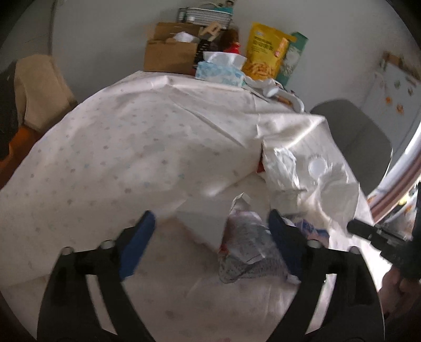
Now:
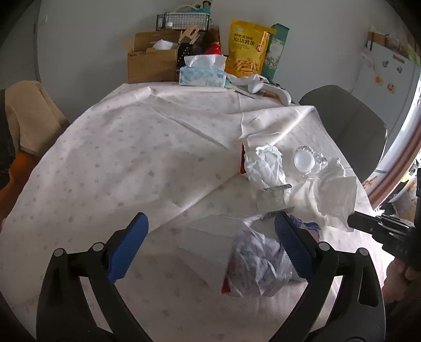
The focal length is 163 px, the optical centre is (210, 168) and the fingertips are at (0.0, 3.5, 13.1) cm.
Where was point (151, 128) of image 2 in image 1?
[166, 116]
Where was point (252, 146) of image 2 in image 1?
[269, 147]
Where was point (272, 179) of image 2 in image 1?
[289, 182]
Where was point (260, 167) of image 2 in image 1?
[279, 168]
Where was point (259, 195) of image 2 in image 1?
[273, 197]
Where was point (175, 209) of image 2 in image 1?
[188, 202]
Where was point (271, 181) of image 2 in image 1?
[288, 184]
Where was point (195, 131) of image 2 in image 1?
[212, 125]
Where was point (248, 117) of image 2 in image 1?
[264, 119]
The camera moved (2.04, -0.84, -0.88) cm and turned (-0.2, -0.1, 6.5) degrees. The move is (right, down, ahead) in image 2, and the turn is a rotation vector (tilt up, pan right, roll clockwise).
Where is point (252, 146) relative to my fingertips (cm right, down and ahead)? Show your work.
Match in image 1: (269, 147)
Lens distortion: small
With the camera's turn undone = (269, 147) rotated by (0.2, 0.1, -6.5) degrees = (267, 140)
Shift in x = 267 - 252 = 15 px
Pixels from centre = 267 - 210 = 57 px
Depth = (focal length * move right - pixels from centre * move ahead) / shift = (163 * 2.04 - 57 * (-0.88)) / 15 = (332.52 - (-50.16)) / 15 = 382.68 / 15 = 25.5 cm
Right of the camera ~ 6.9 cm
Down from the camera ~ -3.6 cm
From the fingertips = (right, down, depth) - fingertips = (6.9, -3.6, 25.5) - (0.0, 3.5, 13.1) = (6.9, -7.1, 12.4) cm
Would closing now pinch that exact spot? no
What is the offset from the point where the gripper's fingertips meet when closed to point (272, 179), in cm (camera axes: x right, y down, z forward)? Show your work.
Match in image 1: (289, 182)
Lens distortion: too large to triangulate
Depth by eye ~ 19.1 cm
Right of the camera ~ 7.8 cm
Down from the camera ~ 1.3 cm
From the fingertips = (right, down, depth) - fingertips = (7.8, 1.3, 19.1) - (0.0, 3.5, 13.1) = (7.8, -2.2, 6.0) cm
Would closing now pinch that exact spot? no
